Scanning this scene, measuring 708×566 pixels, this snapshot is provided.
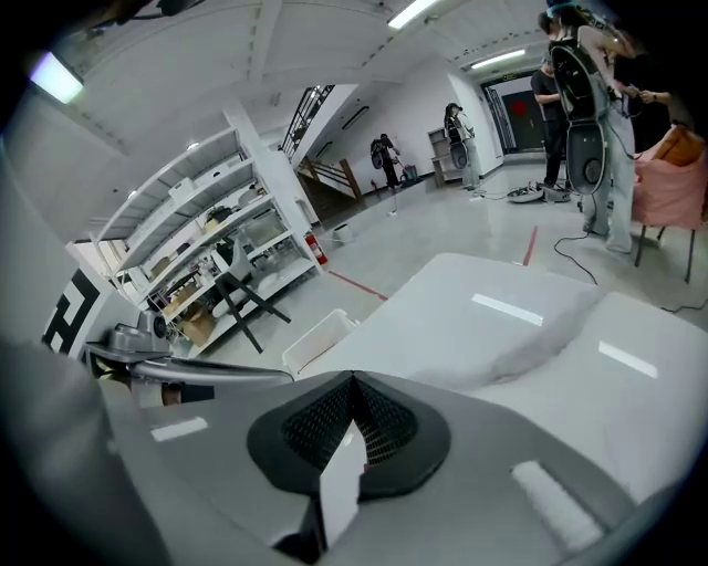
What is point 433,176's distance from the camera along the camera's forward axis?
324.4 cm

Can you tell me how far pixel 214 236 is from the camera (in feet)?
4.403

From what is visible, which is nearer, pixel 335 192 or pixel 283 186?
pixel 283 186

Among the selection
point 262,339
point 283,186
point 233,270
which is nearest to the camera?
point 233,270

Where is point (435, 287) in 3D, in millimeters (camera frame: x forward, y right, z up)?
(322, 166, -3)

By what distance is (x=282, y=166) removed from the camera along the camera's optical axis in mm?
3143

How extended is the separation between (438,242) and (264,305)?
1.520 metres

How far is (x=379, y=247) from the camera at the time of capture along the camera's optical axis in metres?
1.799

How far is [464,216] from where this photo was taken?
1.549 m

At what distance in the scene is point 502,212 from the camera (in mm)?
1257

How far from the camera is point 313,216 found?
3843 millimetres

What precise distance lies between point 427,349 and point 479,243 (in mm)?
1251

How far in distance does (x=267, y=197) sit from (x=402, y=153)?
3943mm

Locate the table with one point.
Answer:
[520, 333]

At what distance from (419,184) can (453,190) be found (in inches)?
29.42

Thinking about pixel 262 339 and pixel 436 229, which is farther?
pixel 436 229

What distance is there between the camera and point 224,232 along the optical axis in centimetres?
160.8

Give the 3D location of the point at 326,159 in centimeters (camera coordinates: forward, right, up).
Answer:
(532.8, -99.6, 473.2)
